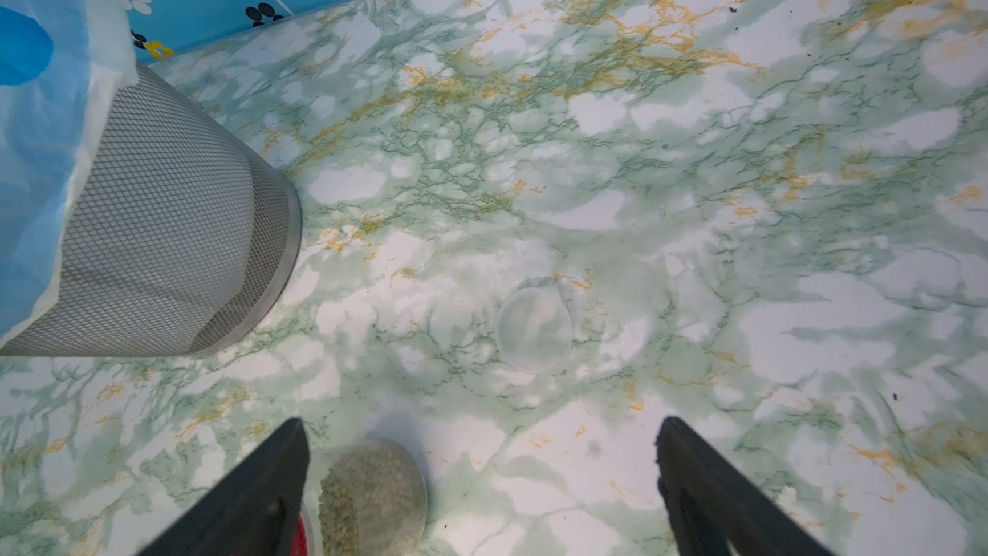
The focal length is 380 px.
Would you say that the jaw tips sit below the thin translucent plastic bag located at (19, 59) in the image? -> yes
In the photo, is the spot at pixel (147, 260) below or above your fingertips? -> above
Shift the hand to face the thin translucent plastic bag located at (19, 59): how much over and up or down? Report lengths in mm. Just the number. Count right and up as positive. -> (-169, 75)
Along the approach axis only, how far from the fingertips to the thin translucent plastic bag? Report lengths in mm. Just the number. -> 87
